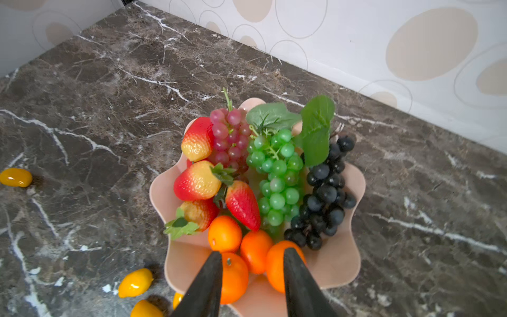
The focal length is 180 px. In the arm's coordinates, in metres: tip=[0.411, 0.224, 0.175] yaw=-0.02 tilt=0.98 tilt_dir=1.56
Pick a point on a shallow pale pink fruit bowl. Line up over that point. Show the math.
Shallow pale pink fruit bowl: pixel (333, 263)
Where the gripper would land: (252, 260)
Offset right in the image ~ 0.085 m
Offset up in the image ~ -0.003 m
Image right, in the arm's axes = (cos(yaw), sin(yaw)) = (cos(-0.02), sin(-0.02)) = (1.000, -0.020)
Image up, in the arm's axes = (-sin(yaw), cos(yaw)) = (0.020, 1.000)
Move = offset right * image right + offset up * image up = 0.085 * (1.000, -0.020) + (-0.003) * (0.020, 1.000) = (0.085, -0.005) m
Target = tip + move = (0.411, 0.224) + (0.085, -0.005) = (0.496, 0.219) m
Length of the move = sqrt(0.085**2 + (-0.005)**2) = 0.085 m
Already lined up (within 0.02 m)? 0.085 >= 0.02, so no
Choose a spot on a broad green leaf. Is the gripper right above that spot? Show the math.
Broad green leaf: pixel (272, 116)
Where the gripper would land: (252, 260)
Offset right in the image ~ 0.028 m
Offset up in the image ~ 0.157 m
Image right, in the arm's axes = (cos(yaw), sin(yaw)) = (cos(-0.02), sin(-0.02)) = (1.000, -0.020)
Image up, in the arm's axes = (-sin(yaw), cos(yaw)) = (0.020, 1.000)
Move = offset right * image right + offset up * image up = 0.028 * (1.000, -0.020) + 0.157 * (0.020, 1.000) = (0.031, 0.156) m
Target = tip + move = (0.411, 0.224) + (0.031, 0.156) = (0.442, 0.380) m
Length of the move = sqrt(0.031**2 + 0.156**2) = 0.159 m
Lined up (within 0.02 m)? 0.159 >= 0.02, so no
